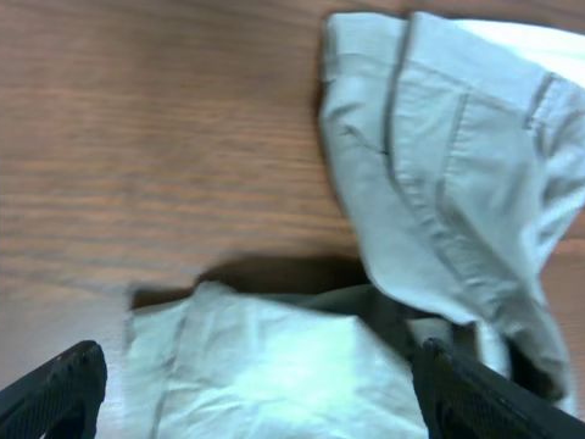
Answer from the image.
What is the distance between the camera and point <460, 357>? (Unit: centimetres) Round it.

~8 cm.

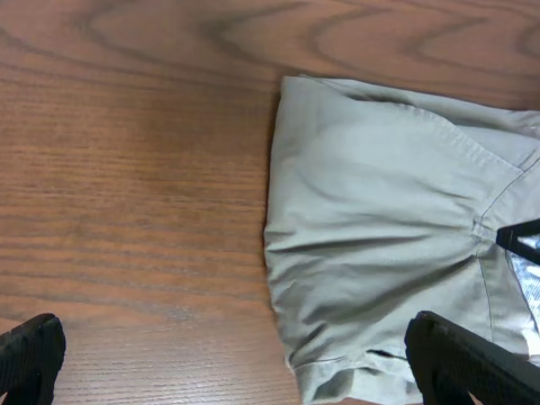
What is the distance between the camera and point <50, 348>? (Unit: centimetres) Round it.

~8 cm.

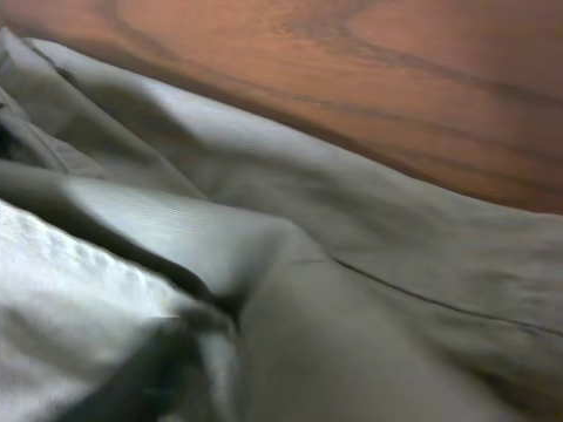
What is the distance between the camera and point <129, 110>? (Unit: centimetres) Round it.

~16 cm.

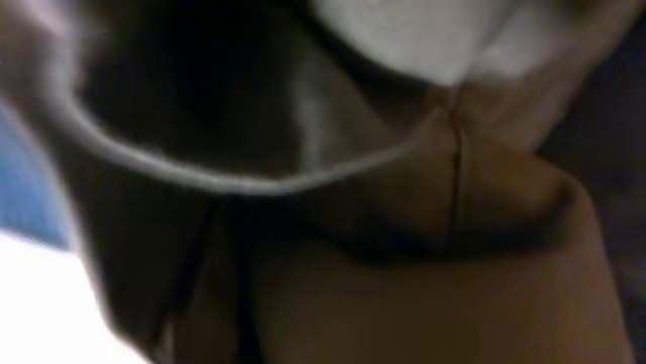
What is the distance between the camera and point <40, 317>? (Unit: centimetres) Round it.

~33 cm.

